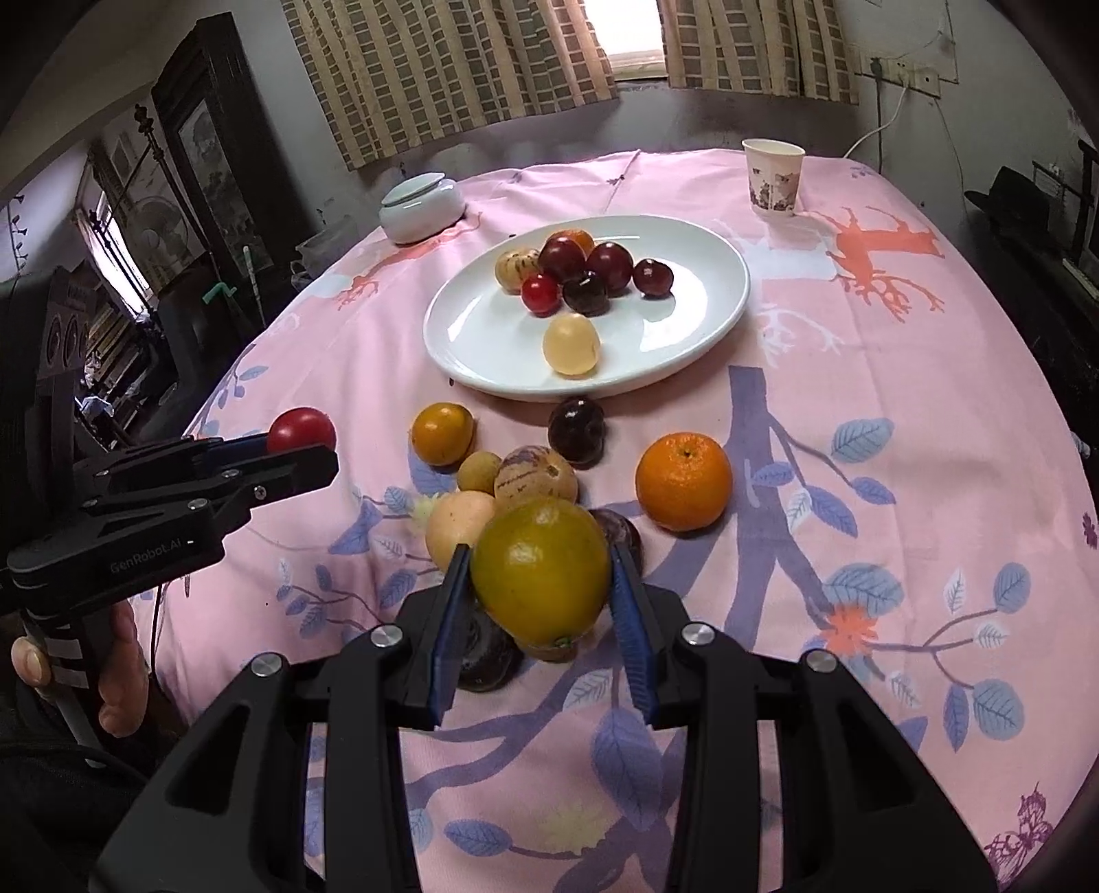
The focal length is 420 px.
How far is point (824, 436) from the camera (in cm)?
19.7
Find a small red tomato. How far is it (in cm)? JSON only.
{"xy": [303, 426], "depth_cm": 15.9}
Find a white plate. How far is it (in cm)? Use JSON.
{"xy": [482, 336], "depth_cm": 33.3}
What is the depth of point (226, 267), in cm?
139.7
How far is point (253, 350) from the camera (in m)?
0.474
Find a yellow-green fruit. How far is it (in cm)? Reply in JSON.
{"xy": [540, 569], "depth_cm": 10.0}
